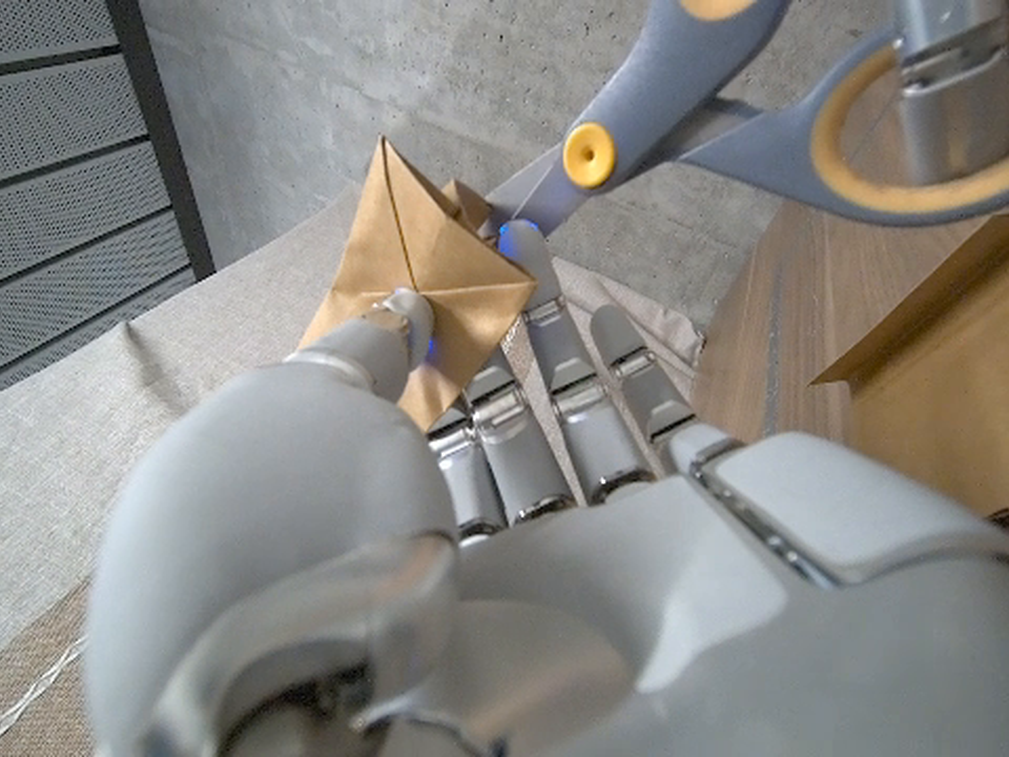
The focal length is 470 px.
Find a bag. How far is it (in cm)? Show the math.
Pixel: (415, 278)
Edges: (347, 243), (497, 343)
Apparent span = √((497 - 347)² + (343 - 243)²) = 180 px
Physical span ≈ 5.0 cm
Depth = focal length × physical span / apparent span = 470 × 5.0 / 180 = 13.1 cm
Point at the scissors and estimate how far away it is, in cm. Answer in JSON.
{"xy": [812, 118], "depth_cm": 11.1}
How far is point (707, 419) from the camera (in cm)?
65.5
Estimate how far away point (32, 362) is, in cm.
125.7
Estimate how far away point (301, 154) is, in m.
1.20
